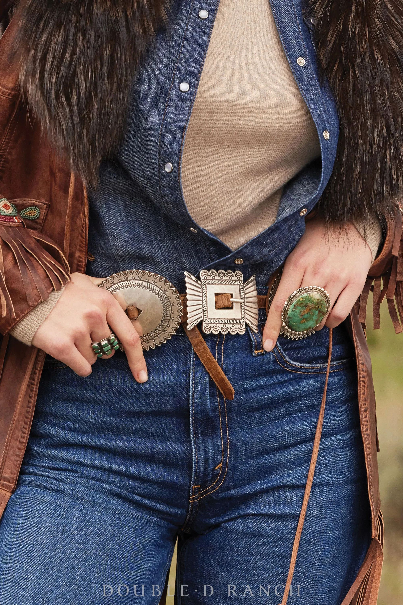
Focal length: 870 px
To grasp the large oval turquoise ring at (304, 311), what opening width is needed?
Best guess: 44 mm.
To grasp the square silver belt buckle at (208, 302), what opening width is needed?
Best guess: 79 mm.
